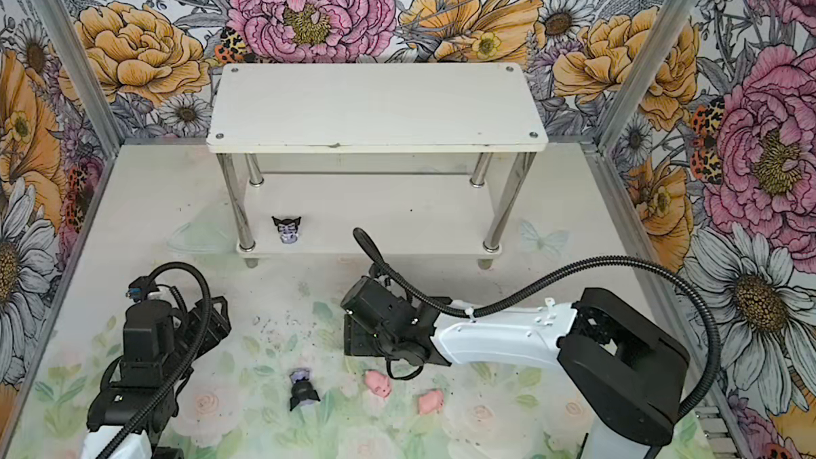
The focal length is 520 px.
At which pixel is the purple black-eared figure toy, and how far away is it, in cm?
(288, 229), 92.7 cm
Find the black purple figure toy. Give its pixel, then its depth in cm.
(302, 390), 83.8 cm
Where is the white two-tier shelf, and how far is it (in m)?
(322, 161), 1.177 m
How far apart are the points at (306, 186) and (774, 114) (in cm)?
80.0
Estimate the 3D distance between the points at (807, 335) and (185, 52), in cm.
116.8
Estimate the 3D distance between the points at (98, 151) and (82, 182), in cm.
10.9
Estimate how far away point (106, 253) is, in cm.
102.4
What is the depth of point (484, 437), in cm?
82.0
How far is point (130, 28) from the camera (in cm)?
102.9
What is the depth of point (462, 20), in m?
1.03
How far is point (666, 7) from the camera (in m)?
1.01
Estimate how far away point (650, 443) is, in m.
0.48
